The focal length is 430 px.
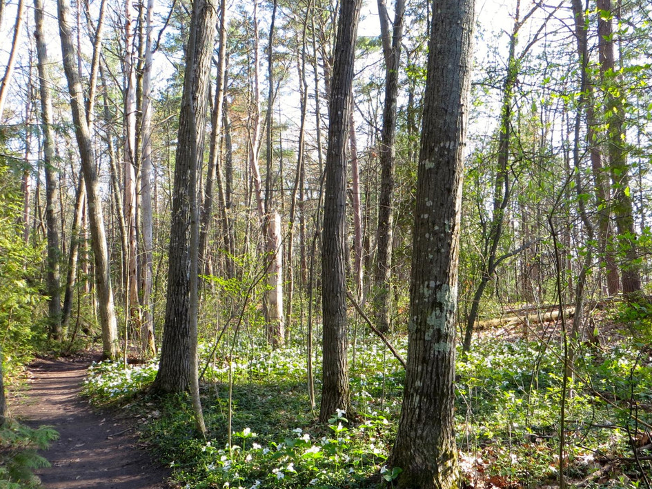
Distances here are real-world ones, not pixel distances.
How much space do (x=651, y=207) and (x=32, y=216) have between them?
24.4 meters

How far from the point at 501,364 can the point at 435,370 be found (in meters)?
5.00

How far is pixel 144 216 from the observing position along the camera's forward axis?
13596 millimetres

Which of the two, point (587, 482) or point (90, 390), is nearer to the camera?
point (587, 482)

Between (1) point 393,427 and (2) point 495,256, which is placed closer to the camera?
(1) point 393,427

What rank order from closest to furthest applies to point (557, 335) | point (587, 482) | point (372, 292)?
point (587, 482) < point (557, 335) < point (372, 292)

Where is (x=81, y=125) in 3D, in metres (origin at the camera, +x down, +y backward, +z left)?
(-2.89, -10.48, 5.93)

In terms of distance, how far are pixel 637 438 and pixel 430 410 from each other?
240cm

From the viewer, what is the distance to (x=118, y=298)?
19.9m

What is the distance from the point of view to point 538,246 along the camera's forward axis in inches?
327

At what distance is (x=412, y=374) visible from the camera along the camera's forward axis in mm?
3826

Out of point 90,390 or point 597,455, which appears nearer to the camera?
point 597,455

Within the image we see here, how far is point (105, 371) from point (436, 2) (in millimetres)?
10296

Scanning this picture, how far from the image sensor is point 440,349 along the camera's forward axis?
371cm

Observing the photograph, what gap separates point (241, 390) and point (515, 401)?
15.2 ft

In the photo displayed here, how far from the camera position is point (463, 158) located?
12.8 ft

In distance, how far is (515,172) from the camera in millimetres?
7242

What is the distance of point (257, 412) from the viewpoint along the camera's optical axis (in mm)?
6482

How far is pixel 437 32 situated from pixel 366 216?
29.9 feet

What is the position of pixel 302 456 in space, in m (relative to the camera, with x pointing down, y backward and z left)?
(2.18, -4.35, 0.24)

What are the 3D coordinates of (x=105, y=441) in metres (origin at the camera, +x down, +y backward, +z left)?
(2.98, -6.41, 3.34)

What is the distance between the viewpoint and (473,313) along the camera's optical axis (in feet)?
27.0

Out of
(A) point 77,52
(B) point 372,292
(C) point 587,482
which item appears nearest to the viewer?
(C) point 587,482
